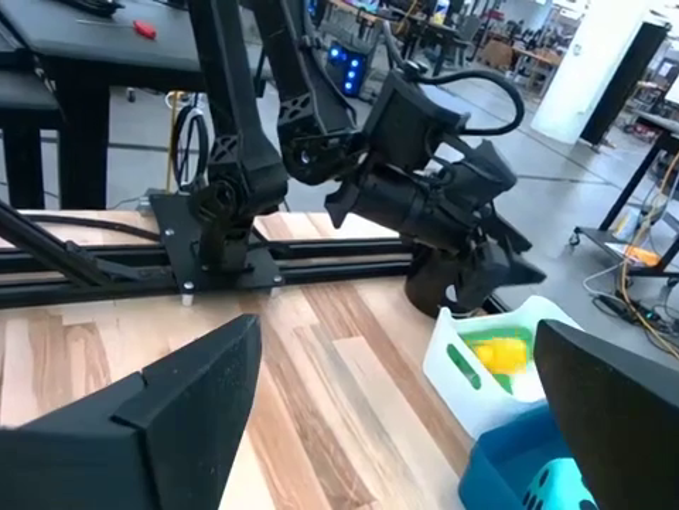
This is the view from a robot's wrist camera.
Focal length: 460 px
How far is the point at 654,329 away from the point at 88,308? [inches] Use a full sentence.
In the real scene, the point at 654,329 and the point at 88,308 are separated by 121.5 in, point to point.
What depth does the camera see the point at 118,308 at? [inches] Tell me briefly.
The camera depth at the point at 118,308 is 19.4 in.
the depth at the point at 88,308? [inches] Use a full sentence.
Measured from the camera, the point at 88,308 is 19.0 in away.
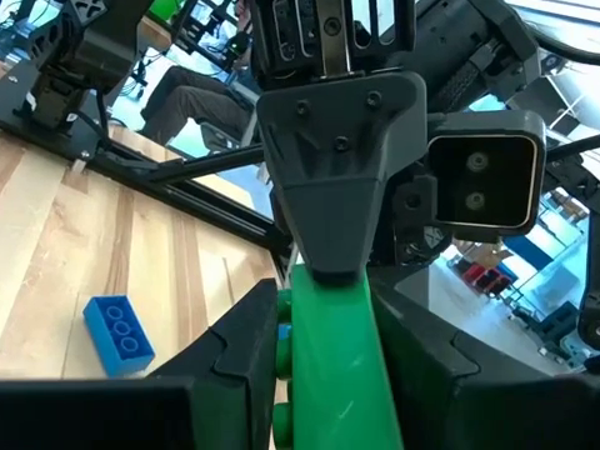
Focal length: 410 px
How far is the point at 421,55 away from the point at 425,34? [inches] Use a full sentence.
In the real scene, the point at 421,55 and the point at 425,34 are separated by 0.5 in, point to point.
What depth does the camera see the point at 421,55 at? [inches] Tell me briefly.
The camera depth at the point at 421,55 is 8.7 in.
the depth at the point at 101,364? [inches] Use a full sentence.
Measured from the camera, the point at 101,364 is 12.1 in away.
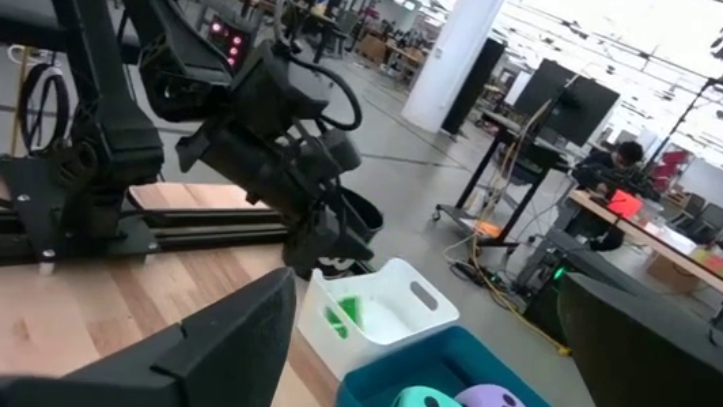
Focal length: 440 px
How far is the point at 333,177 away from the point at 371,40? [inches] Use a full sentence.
In the real scene, the point at 333,177 and the point at 371,40 are separated by 250.4 in, point to point.
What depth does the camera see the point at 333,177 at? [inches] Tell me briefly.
The camera depth at the point at 333,177 is 17.9 in.
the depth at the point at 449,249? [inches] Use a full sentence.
Measured from the camera, the point at 449,249 is 134.3 in away.
